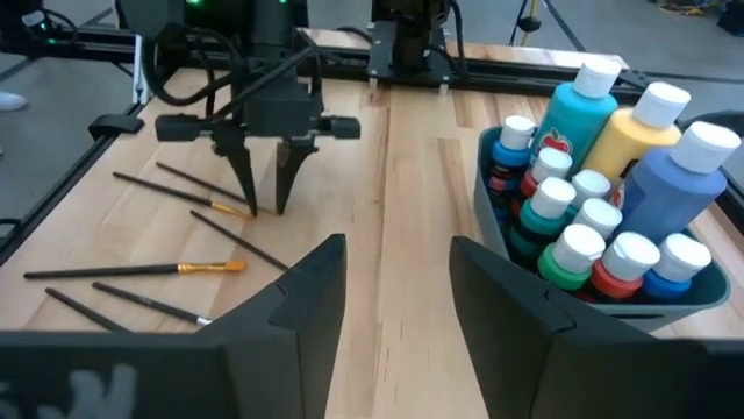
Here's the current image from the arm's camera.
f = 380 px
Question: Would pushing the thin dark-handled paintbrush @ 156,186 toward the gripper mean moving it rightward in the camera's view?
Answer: yes

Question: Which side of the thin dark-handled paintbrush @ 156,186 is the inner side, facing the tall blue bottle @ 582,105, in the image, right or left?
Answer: right

